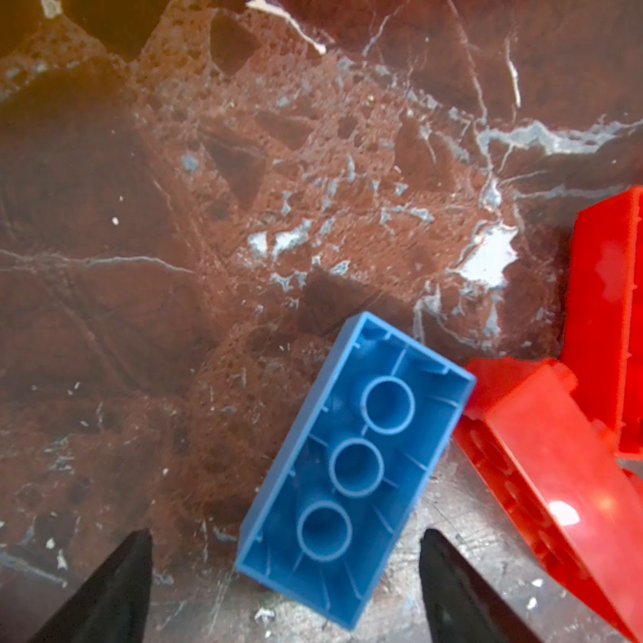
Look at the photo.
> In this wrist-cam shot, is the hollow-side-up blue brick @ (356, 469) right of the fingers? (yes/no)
Yes.
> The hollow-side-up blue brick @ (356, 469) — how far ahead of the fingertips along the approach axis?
0.7cm.
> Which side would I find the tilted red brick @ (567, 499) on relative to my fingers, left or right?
Right.
